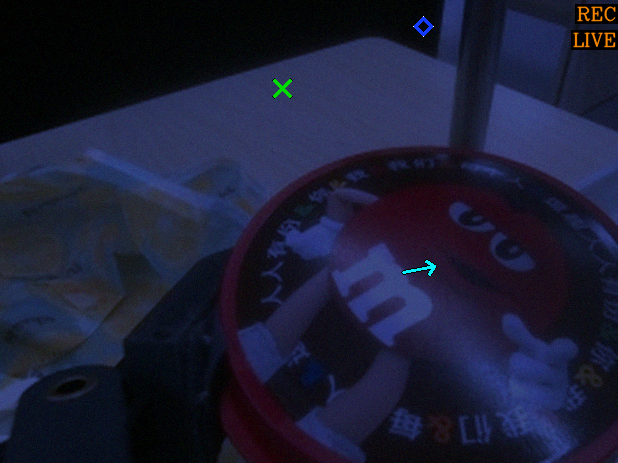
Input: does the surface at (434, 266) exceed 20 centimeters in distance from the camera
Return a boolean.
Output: false
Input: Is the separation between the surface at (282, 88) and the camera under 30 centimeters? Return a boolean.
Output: false
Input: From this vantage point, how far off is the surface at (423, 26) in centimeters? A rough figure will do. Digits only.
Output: 138
